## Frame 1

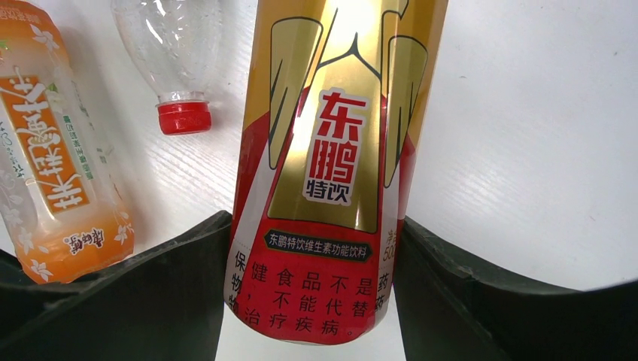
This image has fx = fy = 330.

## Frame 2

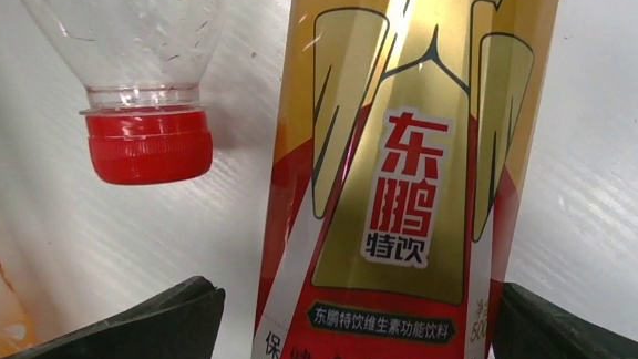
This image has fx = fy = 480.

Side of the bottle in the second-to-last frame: left.
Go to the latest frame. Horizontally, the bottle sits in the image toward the right.
